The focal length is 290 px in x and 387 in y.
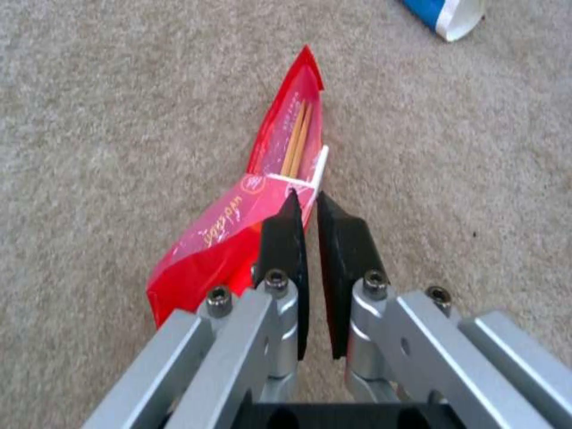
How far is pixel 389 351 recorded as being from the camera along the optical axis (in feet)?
0.267

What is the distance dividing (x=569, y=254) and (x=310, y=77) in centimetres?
24.3

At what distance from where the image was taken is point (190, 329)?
0.236 ft

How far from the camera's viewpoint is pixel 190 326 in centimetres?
7.3

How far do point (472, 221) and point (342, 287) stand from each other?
0.198 metres

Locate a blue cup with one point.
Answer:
[444,12]

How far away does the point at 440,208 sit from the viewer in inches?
9.42

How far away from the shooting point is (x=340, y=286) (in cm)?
9.5

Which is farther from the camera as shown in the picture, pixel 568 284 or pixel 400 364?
pixel 568 284

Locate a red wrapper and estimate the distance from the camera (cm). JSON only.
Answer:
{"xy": [239, 238], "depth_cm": 17.1}

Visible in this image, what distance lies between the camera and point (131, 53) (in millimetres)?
271

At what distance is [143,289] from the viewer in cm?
18.8

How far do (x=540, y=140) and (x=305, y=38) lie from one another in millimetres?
251

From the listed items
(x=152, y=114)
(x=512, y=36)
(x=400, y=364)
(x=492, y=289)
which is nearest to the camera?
(x=400, y=364)

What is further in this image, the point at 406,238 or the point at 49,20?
the point at 49,20

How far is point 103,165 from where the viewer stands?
220mm

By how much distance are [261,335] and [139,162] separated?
0.641ft

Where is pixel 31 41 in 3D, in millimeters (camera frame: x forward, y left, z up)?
(263, 238, 122)

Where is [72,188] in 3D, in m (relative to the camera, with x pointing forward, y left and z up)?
(0.210, 0.159, 0.015)
